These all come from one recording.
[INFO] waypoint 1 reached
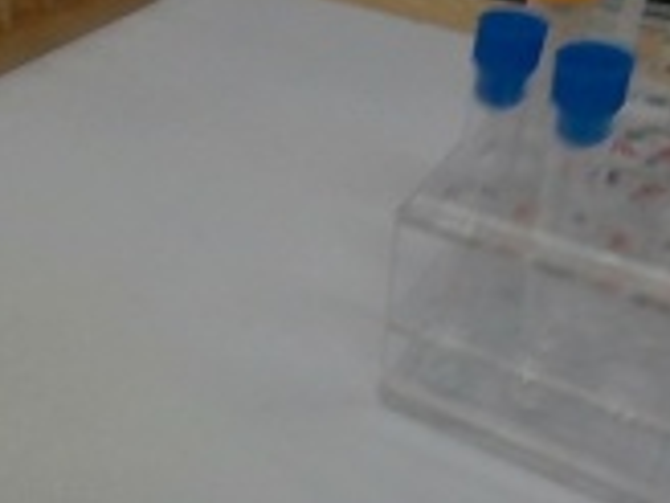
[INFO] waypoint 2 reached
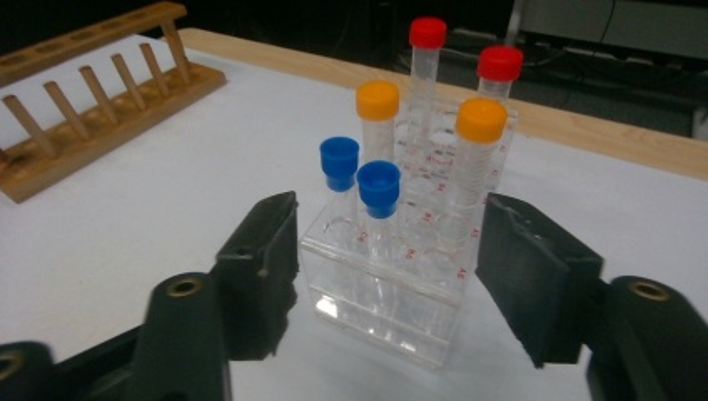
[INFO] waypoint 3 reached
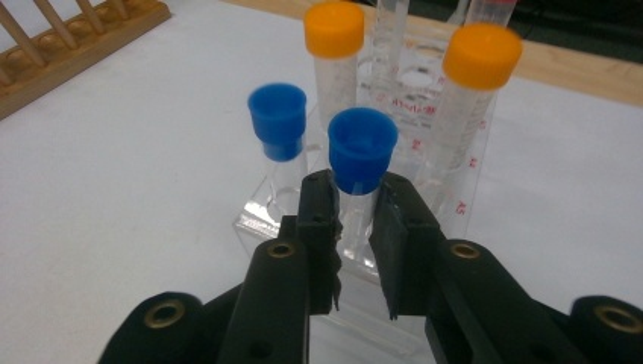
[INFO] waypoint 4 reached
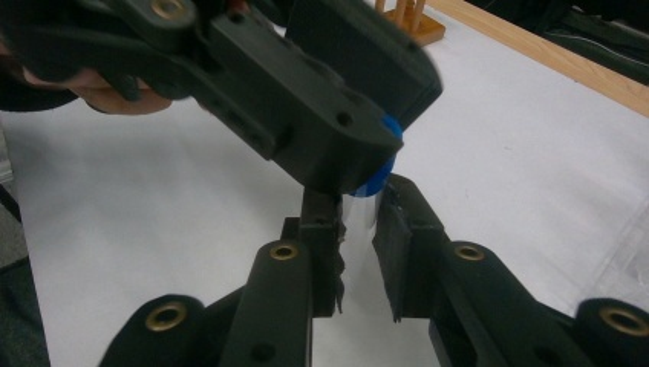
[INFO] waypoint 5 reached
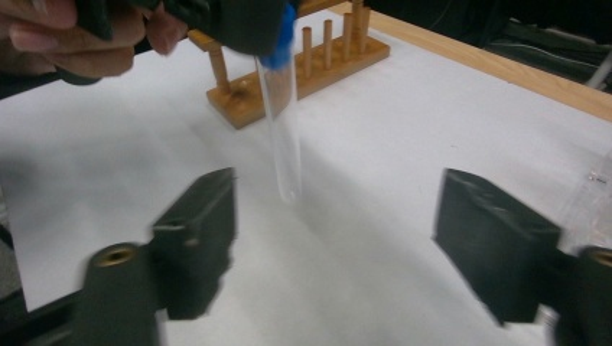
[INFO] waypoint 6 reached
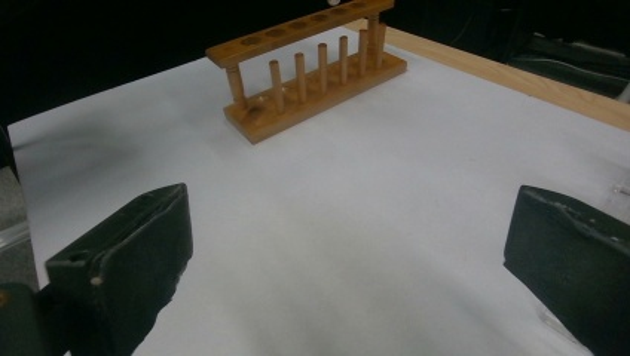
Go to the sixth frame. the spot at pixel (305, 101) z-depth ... 0.370 metres.
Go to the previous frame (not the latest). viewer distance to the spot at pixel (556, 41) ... 1.696 metres.
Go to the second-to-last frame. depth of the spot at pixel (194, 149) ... 0.317 metres.
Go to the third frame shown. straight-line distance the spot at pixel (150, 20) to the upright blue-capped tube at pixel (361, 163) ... 0.373 metres.
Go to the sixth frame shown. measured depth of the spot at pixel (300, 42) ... 0.527 metres.
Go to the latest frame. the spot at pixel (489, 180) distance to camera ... 0.289 metres.
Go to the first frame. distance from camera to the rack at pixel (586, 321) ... 0.228 metres.
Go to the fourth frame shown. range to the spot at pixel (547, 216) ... 0.250 metres.
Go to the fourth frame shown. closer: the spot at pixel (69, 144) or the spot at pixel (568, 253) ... The spot at pixel (568, 253).
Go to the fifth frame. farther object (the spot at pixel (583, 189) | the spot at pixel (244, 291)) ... The spot at pixel (583, 189).
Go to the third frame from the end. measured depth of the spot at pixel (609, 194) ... 0.263 metres.
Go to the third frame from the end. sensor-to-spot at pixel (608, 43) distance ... 1.583 metres.
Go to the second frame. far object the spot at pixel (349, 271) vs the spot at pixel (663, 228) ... The spot at pixel (663, 228).
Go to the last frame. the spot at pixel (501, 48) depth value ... 1.512 metres.
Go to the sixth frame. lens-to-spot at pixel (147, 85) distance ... 0.457 metres.
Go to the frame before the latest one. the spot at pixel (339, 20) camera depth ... 0.520 metres.
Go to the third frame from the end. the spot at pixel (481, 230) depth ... 0.242 metres.
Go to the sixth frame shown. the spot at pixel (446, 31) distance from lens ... 1.445 metres.
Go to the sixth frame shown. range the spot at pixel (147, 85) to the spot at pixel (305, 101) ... 0.246 metres.
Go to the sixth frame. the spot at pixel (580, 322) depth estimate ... 0.068 metres.
